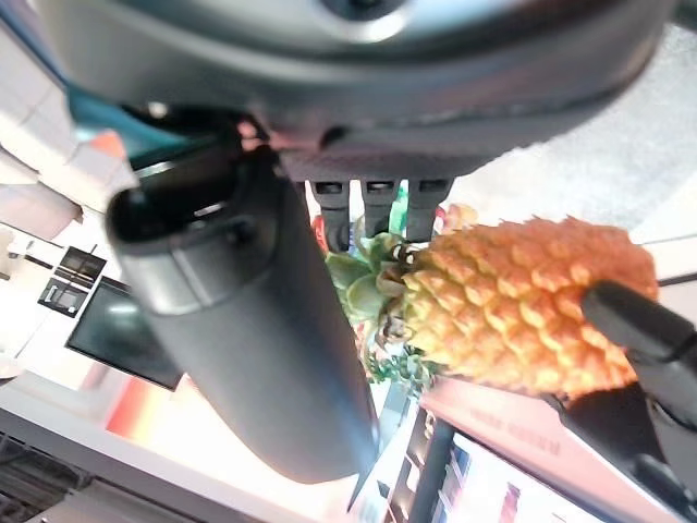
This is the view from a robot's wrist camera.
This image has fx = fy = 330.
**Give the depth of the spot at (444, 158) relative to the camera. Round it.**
3 inches.

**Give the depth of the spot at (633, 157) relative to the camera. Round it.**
27 inches.

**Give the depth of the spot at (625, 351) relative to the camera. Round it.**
6 inches.

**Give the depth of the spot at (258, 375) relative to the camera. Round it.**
3 inches.

